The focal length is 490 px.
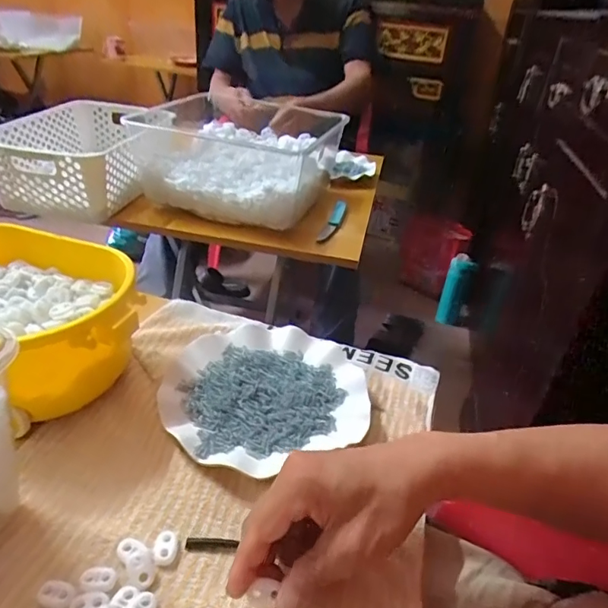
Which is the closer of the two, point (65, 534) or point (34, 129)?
point (65, 534)

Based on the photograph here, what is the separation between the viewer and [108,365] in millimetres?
414

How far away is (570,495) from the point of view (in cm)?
33.2

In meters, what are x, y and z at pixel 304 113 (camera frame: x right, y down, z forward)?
(0.001, -0.371, 0.954)

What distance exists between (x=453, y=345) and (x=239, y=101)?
3.168 feet

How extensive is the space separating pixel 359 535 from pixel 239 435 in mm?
154

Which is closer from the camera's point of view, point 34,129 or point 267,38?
point 34,129

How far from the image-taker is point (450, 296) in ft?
4.83

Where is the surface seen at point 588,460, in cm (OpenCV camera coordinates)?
(18.8, 10.3, 32.4)

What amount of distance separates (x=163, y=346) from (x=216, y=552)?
23.6 centimetres

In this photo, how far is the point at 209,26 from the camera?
1609 millimetres

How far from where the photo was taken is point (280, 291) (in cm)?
144.4

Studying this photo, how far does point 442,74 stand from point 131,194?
1.19 meters

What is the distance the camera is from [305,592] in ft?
0.94

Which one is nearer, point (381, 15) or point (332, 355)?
point (332, 355)

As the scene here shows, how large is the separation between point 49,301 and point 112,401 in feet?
0.36

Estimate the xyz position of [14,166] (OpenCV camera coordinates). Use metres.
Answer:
(-0.426, -0.203, 0.722)

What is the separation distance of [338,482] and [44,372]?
9.53 inches

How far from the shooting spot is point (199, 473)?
37.9 cm

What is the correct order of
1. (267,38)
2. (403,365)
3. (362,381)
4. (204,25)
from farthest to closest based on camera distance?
(204,25) → (267,38) → (403,365) → (362,381)

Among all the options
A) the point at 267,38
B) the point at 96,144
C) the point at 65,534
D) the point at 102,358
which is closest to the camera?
the point at 65,534

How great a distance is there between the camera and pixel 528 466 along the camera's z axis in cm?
32.4

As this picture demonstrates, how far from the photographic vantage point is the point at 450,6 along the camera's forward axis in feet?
4.68
